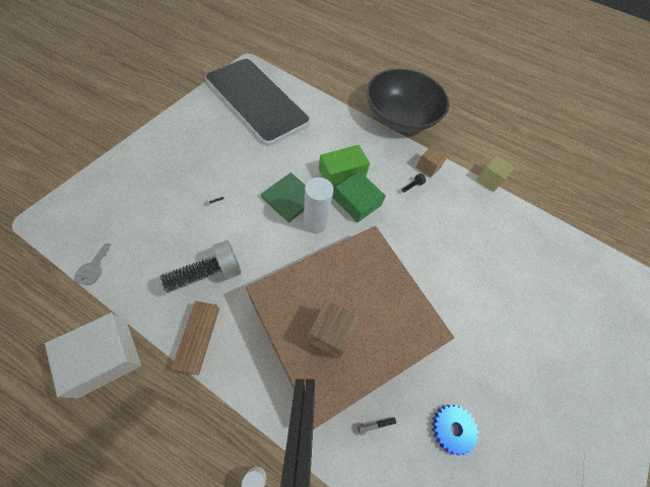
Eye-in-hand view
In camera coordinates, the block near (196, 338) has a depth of 301 millimetres.
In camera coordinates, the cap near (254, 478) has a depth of 250 millimetres.
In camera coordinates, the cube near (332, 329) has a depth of 260 millimetres.
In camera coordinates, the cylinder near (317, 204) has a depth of 324 millimetres.
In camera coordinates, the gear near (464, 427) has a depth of 292 millimetres.
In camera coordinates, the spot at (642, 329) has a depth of 359 millimetres.
